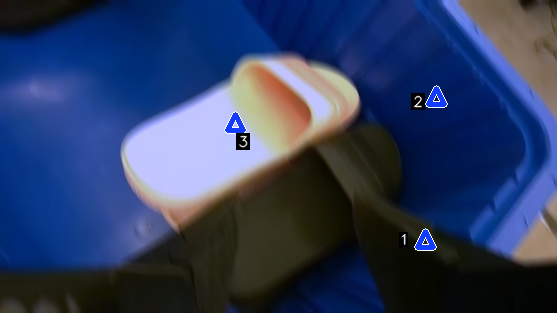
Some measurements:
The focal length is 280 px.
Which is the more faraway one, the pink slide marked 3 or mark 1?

the pink slide marked 3

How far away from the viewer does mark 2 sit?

10.2 in

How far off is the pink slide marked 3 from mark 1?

8.0 in

